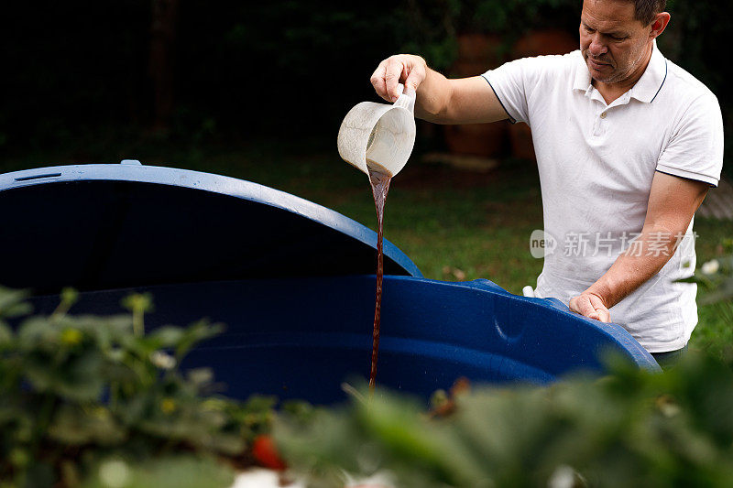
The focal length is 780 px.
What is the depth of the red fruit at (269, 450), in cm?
70.9
